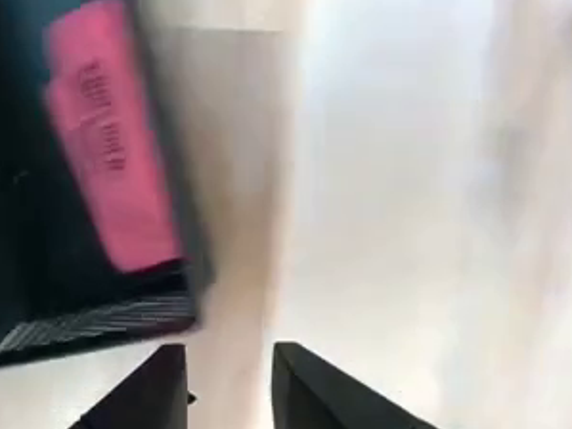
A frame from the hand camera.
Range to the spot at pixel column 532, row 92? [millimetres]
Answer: 151 mm
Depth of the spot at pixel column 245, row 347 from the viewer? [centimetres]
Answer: 15.7 cm
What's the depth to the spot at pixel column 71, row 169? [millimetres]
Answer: 146 mm
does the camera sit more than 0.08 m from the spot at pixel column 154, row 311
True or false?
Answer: true
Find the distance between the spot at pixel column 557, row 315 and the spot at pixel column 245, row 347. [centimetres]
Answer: 7.4 cm
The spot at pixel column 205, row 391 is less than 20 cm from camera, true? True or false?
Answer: true
